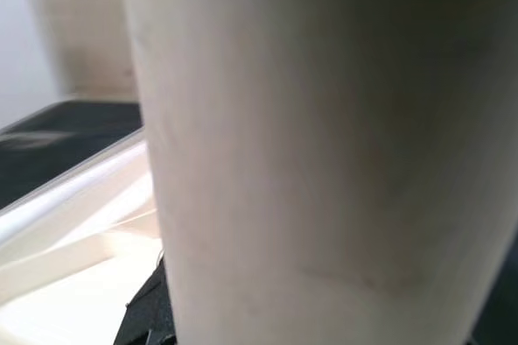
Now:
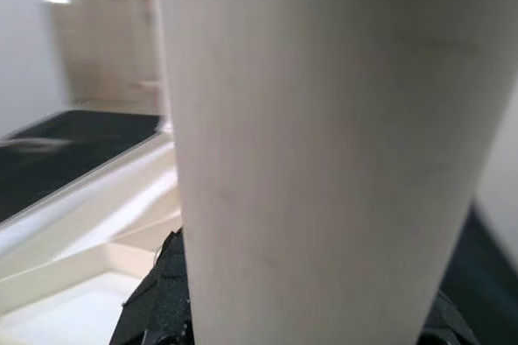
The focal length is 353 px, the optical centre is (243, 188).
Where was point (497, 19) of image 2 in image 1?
out of view
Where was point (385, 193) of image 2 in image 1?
out of view
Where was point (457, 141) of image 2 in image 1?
out of view
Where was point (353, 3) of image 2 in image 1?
out of view
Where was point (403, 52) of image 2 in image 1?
out of view
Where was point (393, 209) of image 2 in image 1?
out of view
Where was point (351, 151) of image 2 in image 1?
out of view
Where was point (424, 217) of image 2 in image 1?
out of view
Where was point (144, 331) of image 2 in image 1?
on the gripper
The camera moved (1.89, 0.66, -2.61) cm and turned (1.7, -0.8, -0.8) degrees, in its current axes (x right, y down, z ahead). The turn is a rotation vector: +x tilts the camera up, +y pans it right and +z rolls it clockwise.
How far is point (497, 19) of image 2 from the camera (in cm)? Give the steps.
Match in image 1: out of view, so can't triangulate
Depth by eye ≈ 3.7 cm
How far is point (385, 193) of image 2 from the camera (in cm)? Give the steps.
Match in image 1: out of view, so can't triangulate
Depth by eye ≈ 4.4 cm
